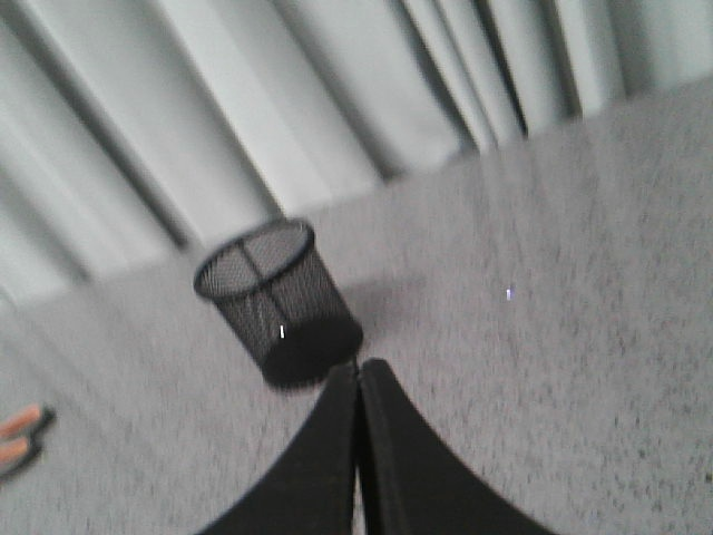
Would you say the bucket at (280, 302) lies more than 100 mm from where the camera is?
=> yes
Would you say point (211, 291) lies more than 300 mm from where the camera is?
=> yes
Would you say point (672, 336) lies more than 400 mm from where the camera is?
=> no
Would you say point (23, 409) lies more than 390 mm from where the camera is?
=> yes
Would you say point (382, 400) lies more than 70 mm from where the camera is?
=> yes
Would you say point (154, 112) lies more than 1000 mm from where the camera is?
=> no
